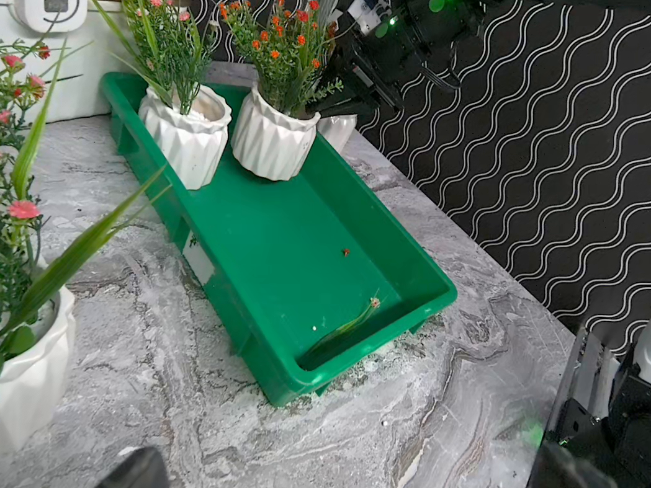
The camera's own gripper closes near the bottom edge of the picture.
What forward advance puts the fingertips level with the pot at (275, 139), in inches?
16.2in.

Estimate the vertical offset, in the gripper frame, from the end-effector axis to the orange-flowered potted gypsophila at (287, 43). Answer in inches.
Up: 2.4in.

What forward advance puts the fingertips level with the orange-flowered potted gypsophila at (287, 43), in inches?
16.7in.

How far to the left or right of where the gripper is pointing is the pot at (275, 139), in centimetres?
Left: 8.8cm.

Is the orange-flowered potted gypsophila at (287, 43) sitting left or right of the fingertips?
Left.

